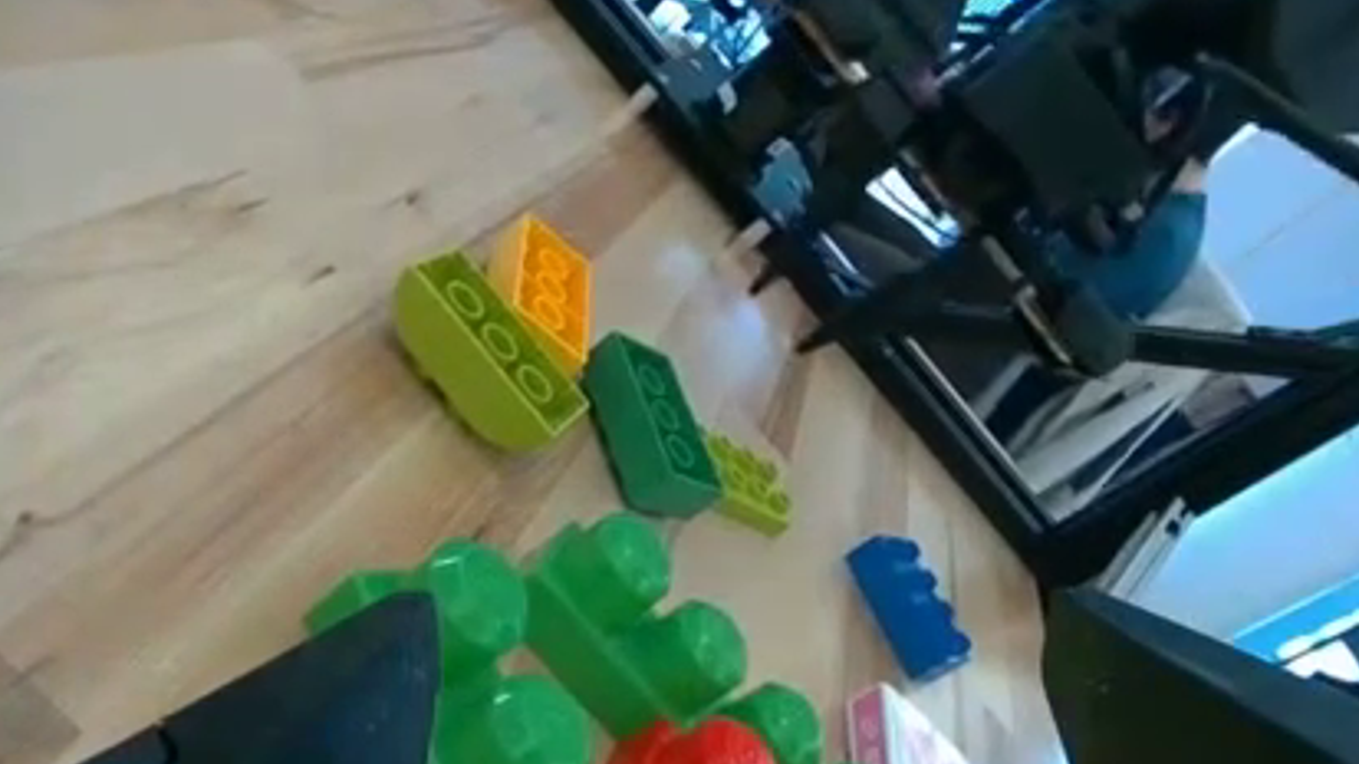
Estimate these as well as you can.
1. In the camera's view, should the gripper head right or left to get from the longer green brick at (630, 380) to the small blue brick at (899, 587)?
Right.
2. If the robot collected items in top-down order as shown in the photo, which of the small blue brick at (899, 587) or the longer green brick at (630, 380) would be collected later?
The small blue brick.
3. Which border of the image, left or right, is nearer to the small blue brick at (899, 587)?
Right.
